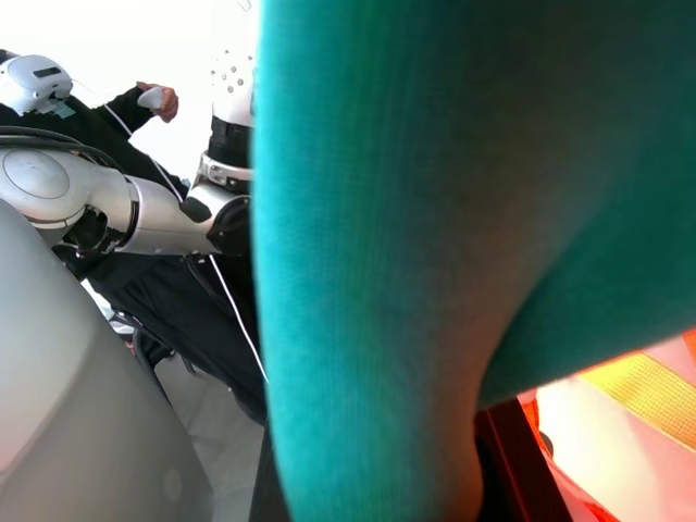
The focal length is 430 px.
- distance camera to the teal strap near (393, 250) (centimetres): 5.1
- camera range to pixel (439, 84) (centimetres): 4.8
- pixel (204, 214) camera distance (centimetres): 37.3
- sensor-to-pixel (78, 182) distance (centimetres): 30.1
- pixel (676, 159) camera depth (centimetres): 5.2
- estimated depth of pixel (355, 421) (centimetres): 5.3
- pixel (392, 117) depth (from camera) (centimetres): 4.9
- pixel (653, 94) distance from viewpoint (centimetres): 4.9
